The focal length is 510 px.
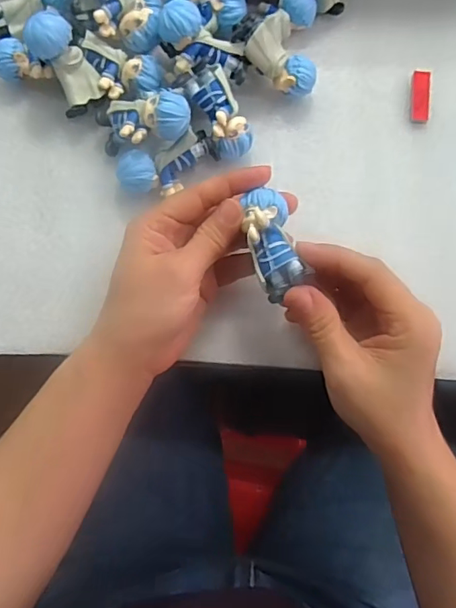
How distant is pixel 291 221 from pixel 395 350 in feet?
0.38

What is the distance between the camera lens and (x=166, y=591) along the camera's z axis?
43.7 cm

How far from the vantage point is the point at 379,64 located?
0.35 meters

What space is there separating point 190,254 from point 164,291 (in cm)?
2.3

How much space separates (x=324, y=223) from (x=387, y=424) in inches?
5.26

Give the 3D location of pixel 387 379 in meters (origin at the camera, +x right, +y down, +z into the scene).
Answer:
(0.080, 0.037, 0.261)

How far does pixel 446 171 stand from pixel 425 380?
156 mm

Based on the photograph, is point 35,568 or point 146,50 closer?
point 35,568

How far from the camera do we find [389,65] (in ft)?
1.15

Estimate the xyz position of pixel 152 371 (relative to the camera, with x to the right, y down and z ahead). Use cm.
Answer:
(-4.2, 3.7, 28.6)

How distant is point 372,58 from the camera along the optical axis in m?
0.35

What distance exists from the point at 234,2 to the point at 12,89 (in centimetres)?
16.3

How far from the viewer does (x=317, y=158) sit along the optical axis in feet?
1.11

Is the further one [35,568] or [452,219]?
[452,219]

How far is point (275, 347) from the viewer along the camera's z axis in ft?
1.02

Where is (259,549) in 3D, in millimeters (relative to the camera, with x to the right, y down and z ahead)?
(32, 247, 541)

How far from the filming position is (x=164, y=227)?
274mm

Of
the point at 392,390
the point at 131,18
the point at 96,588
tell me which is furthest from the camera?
the point at 96,588

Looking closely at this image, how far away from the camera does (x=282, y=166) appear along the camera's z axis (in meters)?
0.34

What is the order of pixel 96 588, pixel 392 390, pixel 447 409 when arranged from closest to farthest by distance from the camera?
pixel 392 390, pixel 96 588, pixel 447 409

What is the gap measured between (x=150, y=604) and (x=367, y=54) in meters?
0.46

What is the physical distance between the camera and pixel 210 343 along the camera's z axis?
12.31 inches
